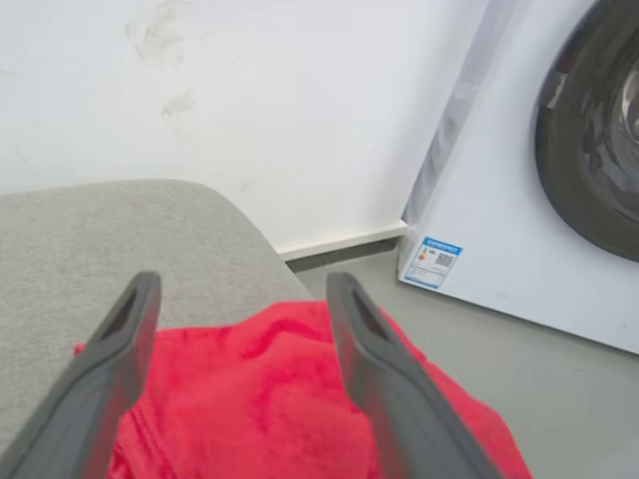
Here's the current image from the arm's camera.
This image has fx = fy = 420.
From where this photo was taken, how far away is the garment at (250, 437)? Roughly 18.1 cm.
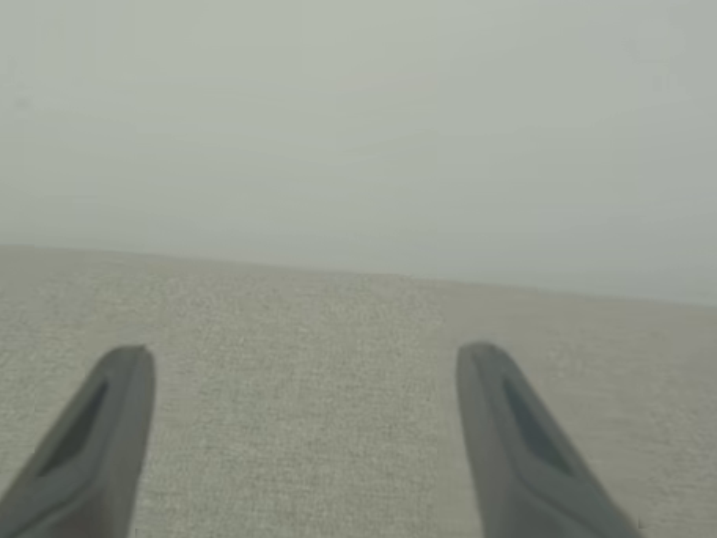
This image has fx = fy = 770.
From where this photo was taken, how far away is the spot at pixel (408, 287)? Roughly 48.7 cm.
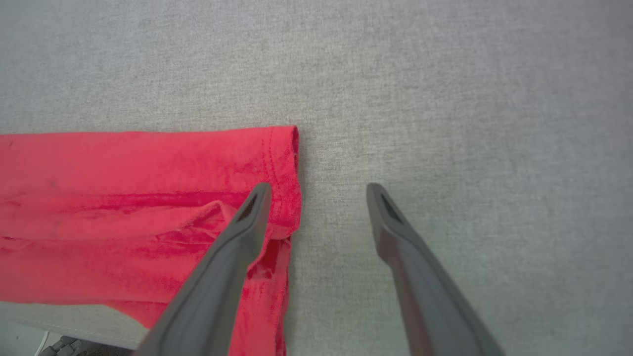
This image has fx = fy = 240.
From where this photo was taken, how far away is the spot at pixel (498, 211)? Roughly 12.7 cm.
